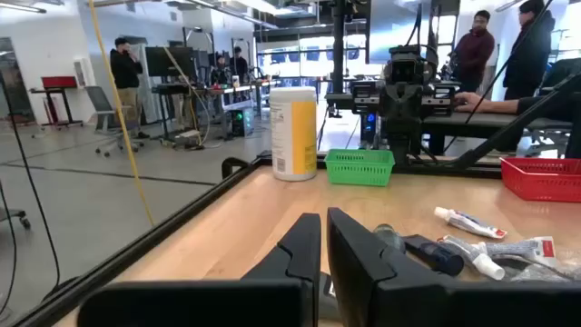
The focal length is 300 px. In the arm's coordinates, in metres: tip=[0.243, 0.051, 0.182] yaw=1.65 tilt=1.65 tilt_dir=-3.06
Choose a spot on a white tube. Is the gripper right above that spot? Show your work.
White tube: pixel (467, 221)
Spot straight below the gripper: below the picture
Offset right in the picture ~ 0.255 m
Offset up in the picture ~ 0.320 m
Picture right, in the arm's axes = (cos(yaw), sin(yaw)) = (cos(1.65), sin(1.65)) = (-0.079, 0.997)
Picture up, in the arm's axes = (-sin(yaw), cos(yaw)) = (-0.997, -0.079)
Move = offset right * picture right + offset up * picture up = 0.255 * (-0.079, 0.997) + 0.320 * (-0.997, -0.079) = (-0.339, 0.229) m
New position = tip + move = (0.243, 0.051) + (-0.339, 0.229) = (-0.096, 0.280) m
Distance to move = sqrt((-0.339)**2 + 0.229**2) = 0.409 m
Lined up (within 0.02 m)? 0.409 >= 0.02, so no
